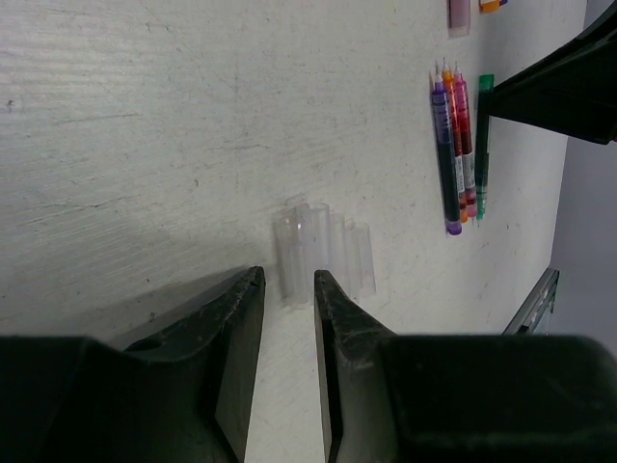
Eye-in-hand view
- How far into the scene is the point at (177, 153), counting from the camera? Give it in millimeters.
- 119mm
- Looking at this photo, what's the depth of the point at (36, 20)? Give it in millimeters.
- 87mm
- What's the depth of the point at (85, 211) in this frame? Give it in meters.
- 0.102m
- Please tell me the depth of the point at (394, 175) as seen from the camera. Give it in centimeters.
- 21.8cm
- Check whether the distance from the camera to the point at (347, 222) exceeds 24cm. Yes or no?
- No
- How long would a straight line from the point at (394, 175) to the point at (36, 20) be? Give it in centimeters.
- 17.5cm
